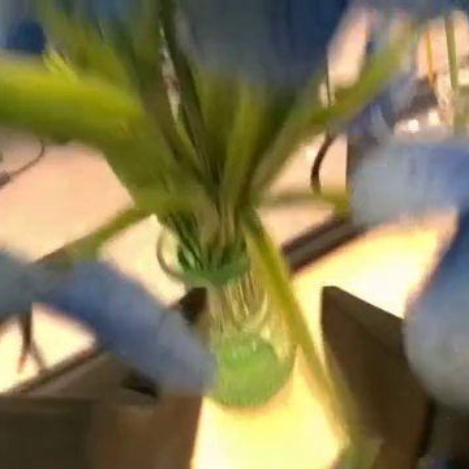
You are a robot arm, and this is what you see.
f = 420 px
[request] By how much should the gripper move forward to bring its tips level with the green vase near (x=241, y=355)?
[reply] 3.8 in
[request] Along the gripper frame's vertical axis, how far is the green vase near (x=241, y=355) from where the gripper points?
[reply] down by 3.2 in
